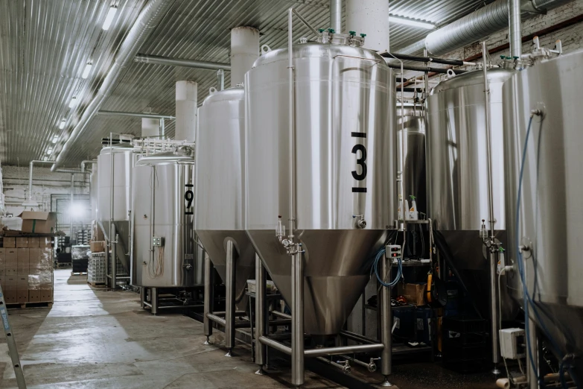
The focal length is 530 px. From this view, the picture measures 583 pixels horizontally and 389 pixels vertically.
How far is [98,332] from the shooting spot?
23.7 ft

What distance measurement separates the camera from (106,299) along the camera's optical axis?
431 inches

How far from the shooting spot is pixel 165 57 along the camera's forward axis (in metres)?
11.8

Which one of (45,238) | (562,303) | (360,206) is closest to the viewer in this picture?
(562,303)

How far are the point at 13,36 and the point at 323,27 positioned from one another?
19.6ft

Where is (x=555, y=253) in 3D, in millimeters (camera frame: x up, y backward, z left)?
(-284, -2564, -1264)

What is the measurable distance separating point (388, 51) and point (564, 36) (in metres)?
3.87

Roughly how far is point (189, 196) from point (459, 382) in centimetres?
528

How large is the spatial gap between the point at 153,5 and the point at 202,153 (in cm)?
295

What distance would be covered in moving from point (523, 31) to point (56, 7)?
25.7ft

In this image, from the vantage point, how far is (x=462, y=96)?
17.3ft

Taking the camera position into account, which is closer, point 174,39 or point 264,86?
point 264,86

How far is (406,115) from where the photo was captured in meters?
6.32

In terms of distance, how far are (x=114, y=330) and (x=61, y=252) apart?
17026mm

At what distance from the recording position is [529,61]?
3975mm

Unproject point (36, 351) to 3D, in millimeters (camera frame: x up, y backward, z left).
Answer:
(-1767, -6027, 2879)

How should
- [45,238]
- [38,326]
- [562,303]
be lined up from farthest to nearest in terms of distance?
[45,238] > [38,326] > [562,303]

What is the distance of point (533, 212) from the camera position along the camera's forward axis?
2721 millimetres

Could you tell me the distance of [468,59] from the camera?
9.86m

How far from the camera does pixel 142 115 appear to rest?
651 inches

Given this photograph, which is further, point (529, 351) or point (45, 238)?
point (45, 238)

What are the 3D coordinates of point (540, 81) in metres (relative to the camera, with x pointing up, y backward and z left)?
(0.57, -2.71, -1.26)
